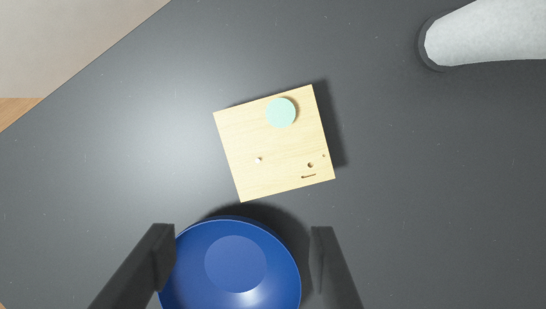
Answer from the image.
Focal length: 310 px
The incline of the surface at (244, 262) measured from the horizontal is 0°.
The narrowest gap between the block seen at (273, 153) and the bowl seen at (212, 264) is 25mm.
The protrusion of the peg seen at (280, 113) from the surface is 14mm.
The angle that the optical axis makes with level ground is 79°.
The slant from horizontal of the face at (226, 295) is 25°.
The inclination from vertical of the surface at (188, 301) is 45°.
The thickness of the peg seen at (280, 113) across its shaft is 43mm.
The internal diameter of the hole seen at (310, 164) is 9mm.
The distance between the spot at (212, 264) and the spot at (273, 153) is 255mm.
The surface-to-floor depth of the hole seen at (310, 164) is 9mm.
